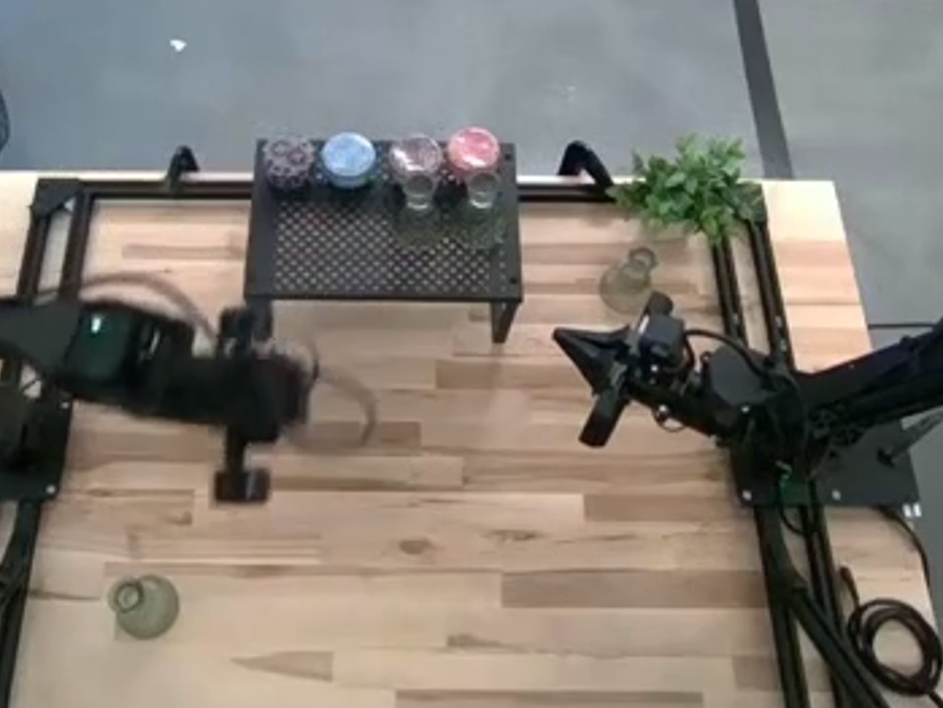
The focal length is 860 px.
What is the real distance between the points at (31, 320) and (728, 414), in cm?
63.1
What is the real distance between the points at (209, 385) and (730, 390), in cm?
48.1
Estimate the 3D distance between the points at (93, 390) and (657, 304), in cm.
60.0
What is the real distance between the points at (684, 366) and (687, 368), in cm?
0.4
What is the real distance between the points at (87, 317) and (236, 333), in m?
0.171
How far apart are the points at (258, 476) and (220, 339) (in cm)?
13.3
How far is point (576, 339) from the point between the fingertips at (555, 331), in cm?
2.7
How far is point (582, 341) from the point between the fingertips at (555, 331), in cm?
3.4
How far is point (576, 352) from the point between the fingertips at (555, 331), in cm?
3.5
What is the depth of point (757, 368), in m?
0.807
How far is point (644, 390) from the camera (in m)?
0.892
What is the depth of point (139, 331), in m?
0.646
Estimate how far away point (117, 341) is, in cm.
62.9
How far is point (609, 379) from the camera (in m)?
0.899
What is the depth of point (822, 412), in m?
0.839
